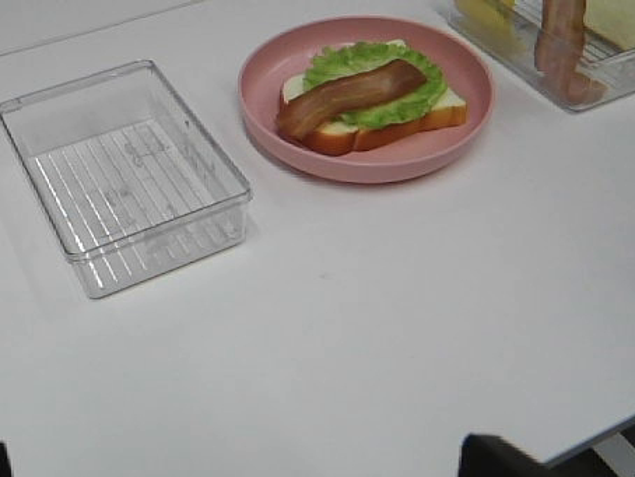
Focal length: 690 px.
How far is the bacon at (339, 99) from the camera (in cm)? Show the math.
True span ≈ 12.2 cm
Opposite edges: (279, 125), (415, 67)
Span in the image = sqrt((415 - 279)^2 + (125 - 67)^2) = 148 px
Distance from the camera = focal length * true span / span in the image = 690 * 12.2 / 148 = 56.9 cm
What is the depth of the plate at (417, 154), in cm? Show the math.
True span ≈ 20.4 cm
Opposite edges: (241, 99), (493, 99)
Span in the image = 493 - 241 = 252 px
Distance from the camera = focal length * true span / span in the image = 690 * 20.4 / 252 = 55.9 cm
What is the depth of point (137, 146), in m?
0.58
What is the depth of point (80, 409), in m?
0.42
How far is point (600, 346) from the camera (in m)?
0.43
